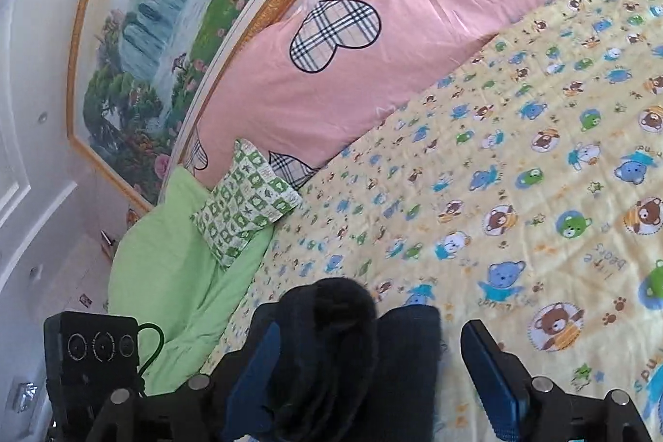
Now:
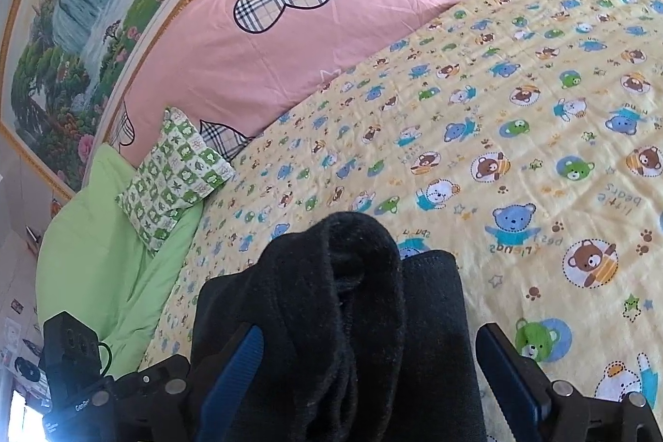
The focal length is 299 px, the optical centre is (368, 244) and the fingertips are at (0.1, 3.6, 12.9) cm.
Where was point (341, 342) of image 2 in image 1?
[324, 367]
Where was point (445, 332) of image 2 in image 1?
[407, 372]
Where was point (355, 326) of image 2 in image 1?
[343, 356]
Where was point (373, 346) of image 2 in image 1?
[349, 373]
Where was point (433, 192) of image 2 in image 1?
[449, 242]
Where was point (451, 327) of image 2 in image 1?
[416, 368]
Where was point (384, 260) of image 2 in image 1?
[364, 312]
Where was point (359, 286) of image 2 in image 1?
[353, 327]
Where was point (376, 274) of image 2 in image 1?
[361, 321]
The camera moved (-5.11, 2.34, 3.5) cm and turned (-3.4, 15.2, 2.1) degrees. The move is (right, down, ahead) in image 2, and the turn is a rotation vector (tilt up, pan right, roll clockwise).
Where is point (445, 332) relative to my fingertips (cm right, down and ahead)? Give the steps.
Same point in image 1: (407, 372)
Lens distortion: small
Without the rotation = (407, 372) rotated by (3.4, -15.2, -2.1) degrees = (331, 351)
Disparity in x = 331 - 445 = -114 px
Pixels from centre = 331 - 368 = -37 px
Depth = (focal length · move right - pixels from centre · move ahead) / disparity = (299 · (-5.11) - (-37) · 3.5) / (-114) = (-1527.89 - (-129.5)) / (-114) = -1398.39 / (-114) = 12.3 cm
Right of the camera ≈ 3.4 cm
Down from the camera ≈ 3.8 cm
From the fingertips = (right, down, depth) - fingertips = (3.4, 3.8, 12.3) - (0.1, 3.6, 12.9) = (3.3, 0.2, -0.6) cm
Between the fingers? maybe
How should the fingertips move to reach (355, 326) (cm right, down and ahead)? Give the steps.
Same point in image 1: (343, 356)
Lens distortion: small
Without the rotation = (343, 356) rotated by (3.4, -15.2, -2.1) degrees = (265, 344)
Disparity in x = 265 - 355 = -90 px
Pixels from centre = 265 - 368 = -103 px
Depth = (focal length · move right - pixels from centre · move ahead) / disparity = (299 · (-5.11) - (-103) · 3.5) / (-90) = (-1527.89 - (-360.5)) / (-90) = -1167.39 / (-90) = 13.0 cm
Right of the camera = (x - centre x) · depth / focal length = (355 - 368) · 13.0 / 299 = -0.6 cm
Down from the camera = (y - centre y) · depth / focal length = (326 - 244) · 13.0 / 299 = 3.6 cm
From the fingertips = (right, down, depth) - fingertips = (-0.6, 3.6, 13.0) - (0.1, 3.6, 12.9) = (-0.7, 0.0, 0.1) cm
Between the fingers? yes
